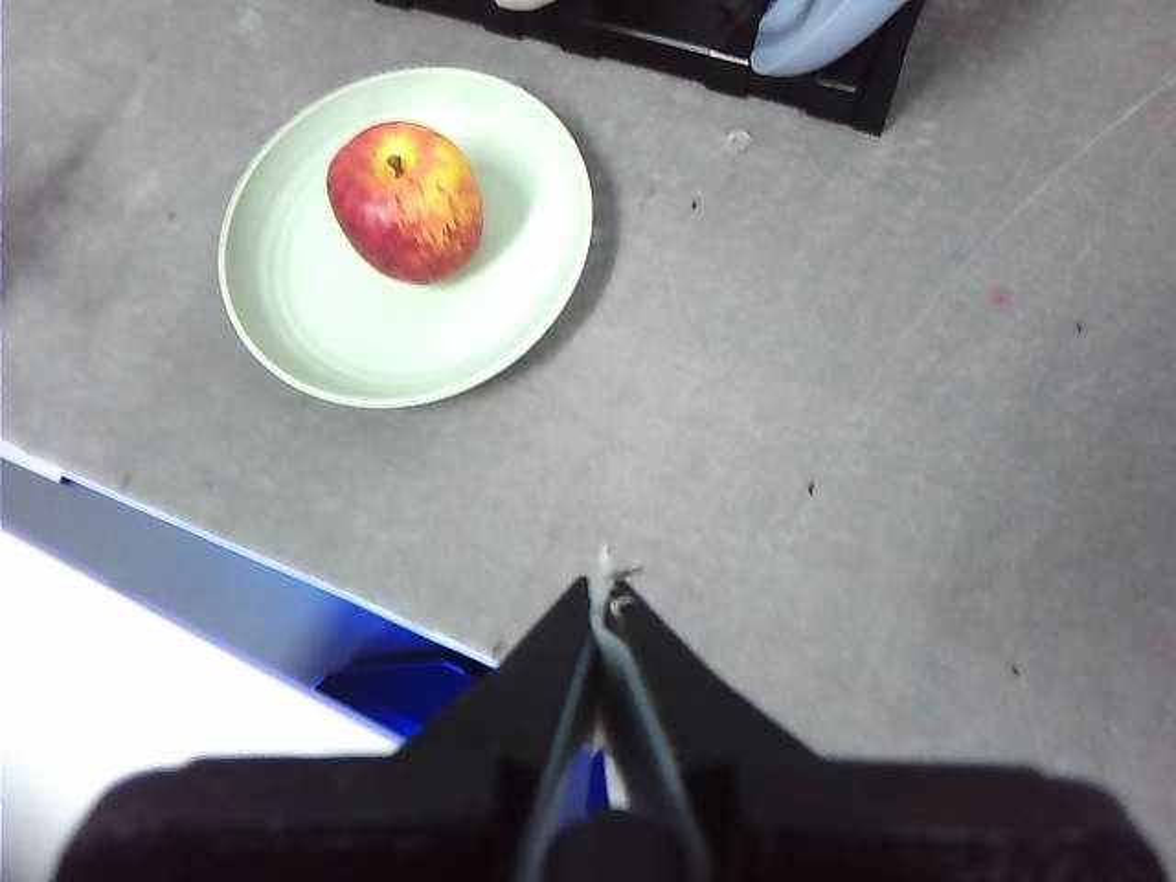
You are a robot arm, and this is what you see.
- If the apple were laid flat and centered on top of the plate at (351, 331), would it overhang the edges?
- No
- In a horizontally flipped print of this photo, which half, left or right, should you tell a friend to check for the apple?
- Right
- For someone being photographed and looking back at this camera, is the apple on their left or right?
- Right
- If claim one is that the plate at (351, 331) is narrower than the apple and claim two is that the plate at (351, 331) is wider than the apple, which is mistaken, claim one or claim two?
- Claim one
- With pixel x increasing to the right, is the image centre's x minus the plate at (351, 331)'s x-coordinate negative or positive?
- Positive
